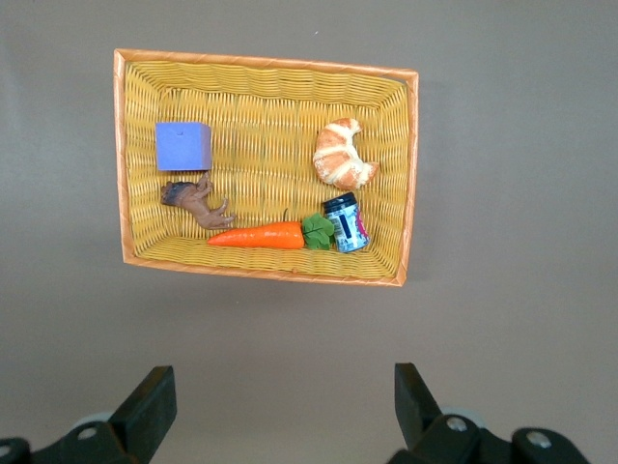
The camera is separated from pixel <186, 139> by 0.491 m.
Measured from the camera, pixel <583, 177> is 0.551 m away.
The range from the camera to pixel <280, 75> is 0.490 m.
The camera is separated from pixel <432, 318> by 0.586 m.
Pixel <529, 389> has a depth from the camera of 0.599 m.
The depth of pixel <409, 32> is 0.529 m.
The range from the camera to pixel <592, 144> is 0.544 m.
